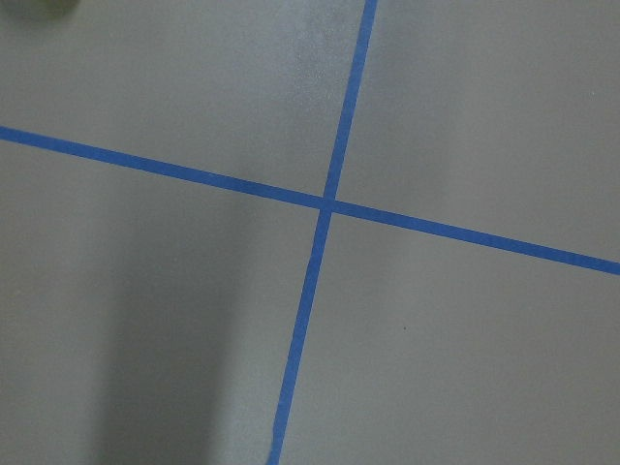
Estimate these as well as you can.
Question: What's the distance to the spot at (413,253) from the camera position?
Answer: Approximately 36.4 cm.

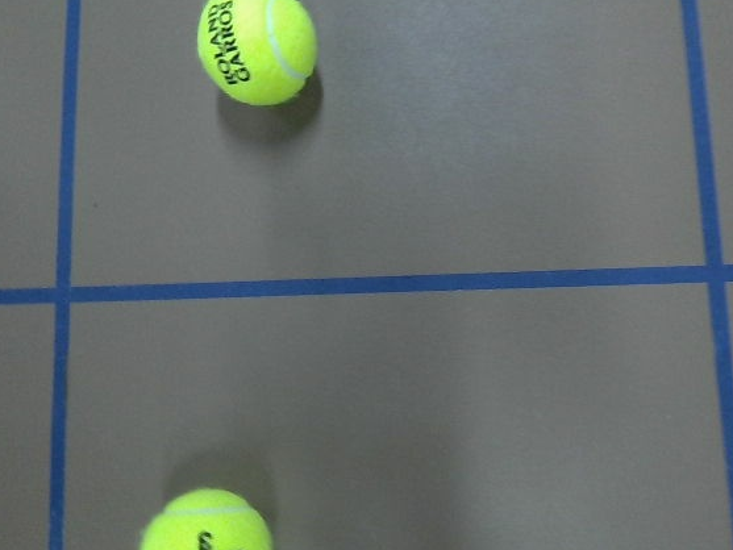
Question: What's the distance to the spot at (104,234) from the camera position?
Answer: Approximately 40.2 cm.

